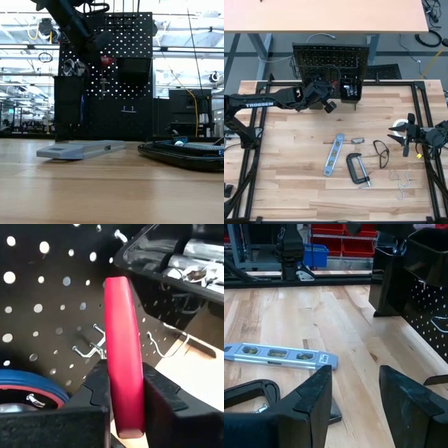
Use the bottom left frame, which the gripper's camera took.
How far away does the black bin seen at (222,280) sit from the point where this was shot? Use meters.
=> about 0.152 meters
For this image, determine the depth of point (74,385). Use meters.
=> about 0.174 meters
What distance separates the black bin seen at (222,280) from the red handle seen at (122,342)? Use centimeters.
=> about 11.5 centimeters
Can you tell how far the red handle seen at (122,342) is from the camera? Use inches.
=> about 3.2 inches
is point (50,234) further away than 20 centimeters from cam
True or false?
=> false
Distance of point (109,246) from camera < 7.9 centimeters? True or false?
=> false
